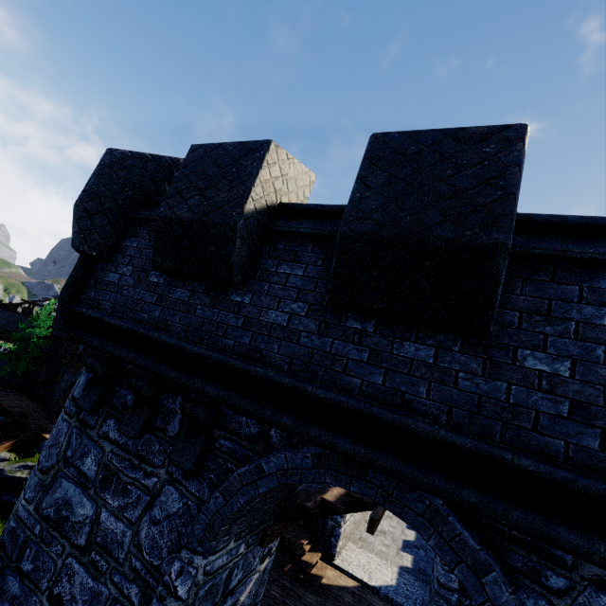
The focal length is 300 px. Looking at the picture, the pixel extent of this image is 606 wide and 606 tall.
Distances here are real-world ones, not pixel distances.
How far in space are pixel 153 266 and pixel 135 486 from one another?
280 cm

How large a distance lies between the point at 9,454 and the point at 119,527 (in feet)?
87.3

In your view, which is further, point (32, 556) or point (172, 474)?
point (32, 556)

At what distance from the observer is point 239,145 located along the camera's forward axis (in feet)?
12.5

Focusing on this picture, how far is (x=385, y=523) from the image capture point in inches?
564

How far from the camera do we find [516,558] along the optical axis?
238 centimetres

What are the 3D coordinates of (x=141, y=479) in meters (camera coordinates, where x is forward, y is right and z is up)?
(3.82, -2.04, -2.23)

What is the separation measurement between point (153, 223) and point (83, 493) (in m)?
3.91

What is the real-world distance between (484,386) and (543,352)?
20.1 inches

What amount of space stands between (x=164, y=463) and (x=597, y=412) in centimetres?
432

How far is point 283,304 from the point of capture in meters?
3.38

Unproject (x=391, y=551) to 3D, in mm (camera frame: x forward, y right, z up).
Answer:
(11656, 3406, -9562)

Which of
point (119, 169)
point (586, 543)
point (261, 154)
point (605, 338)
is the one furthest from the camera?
point (119, 169)

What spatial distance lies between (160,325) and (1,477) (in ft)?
89.7

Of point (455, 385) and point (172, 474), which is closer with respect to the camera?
point (455, 385)

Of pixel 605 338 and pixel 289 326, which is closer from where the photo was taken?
pixel 605 338

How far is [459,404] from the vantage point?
2.45 metres

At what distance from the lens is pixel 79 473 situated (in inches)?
166

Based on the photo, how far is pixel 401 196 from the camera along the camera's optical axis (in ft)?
8.86

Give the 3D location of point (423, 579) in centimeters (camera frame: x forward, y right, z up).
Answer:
(1020, 406, -932)

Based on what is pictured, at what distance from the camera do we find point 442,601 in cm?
809

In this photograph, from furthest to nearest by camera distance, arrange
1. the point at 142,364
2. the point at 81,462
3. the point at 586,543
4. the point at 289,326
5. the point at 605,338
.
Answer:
the point at 81,462 > the point at 142,364 > the point at 289,326 > the point at 605,338 > the point at 586,543

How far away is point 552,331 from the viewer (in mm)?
2389
